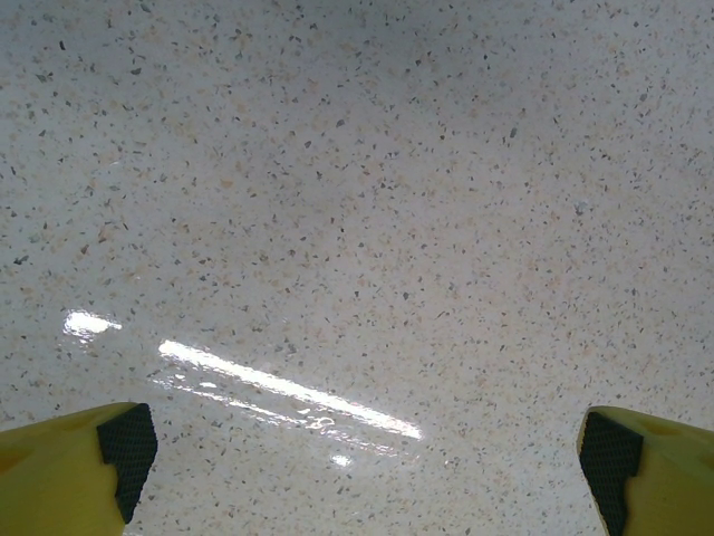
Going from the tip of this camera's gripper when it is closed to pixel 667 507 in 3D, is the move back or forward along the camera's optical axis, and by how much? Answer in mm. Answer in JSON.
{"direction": "back", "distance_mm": 26}

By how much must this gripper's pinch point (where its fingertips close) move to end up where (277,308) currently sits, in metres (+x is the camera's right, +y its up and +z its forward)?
(-0.042, 0.013, 0.131)

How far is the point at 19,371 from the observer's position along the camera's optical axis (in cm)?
20.1

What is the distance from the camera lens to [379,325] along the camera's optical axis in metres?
0.24

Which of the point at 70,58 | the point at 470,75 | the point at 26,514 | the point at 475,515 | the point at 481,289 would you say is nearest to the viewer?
the point at 26,514

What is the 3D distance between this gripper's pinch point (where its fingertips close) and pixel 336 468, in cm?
18.1

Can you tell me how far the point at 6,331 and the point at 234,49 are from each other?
0.17 m

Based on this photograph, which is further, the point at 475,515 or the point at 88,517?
the point at 475,515

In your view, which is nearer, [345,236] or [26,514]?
[26,514]

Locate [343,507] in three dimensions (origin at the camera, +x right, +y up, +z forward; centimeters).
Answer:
(-0.8, -14.5, 26.1)

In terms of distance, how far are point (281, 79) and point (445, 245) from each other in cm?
11.8

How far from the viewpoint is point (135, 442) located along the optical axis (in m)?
0.09

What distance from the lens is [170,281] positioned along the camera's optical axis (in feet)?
0.68

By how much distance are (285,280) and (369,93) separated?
0.333ft

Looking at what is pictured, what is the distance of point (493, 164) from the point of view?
0.766ft

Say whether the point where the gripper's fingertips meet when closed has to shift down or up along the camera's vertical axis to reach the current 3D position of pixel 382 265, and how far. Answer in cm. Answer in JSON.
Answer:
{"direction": "up", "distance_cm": 3.5}

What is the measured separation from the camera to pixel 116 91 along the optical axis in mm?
186

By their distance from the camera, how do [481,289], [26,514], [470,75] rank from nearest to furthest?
[26,514], [470,75], [481,289]

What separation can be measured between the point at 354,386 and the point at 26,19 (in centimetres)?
22.4

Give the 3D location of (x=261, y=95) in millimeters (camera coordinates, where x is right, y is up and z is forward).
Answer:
(-44, 79, 200)

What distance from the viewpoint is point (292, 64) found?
0.20m

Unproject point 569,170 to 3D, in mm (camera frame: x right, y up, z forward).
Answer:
(121, 55, 246)

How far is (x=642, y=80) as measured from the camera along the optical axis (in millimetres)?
244

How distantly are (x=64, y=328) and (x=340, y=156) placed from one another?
6.07 inches

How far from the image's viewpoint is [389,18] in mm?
205

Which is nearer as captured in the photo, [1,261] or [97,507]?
[97,507]

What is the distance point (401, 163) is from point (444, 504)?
8.51 inches
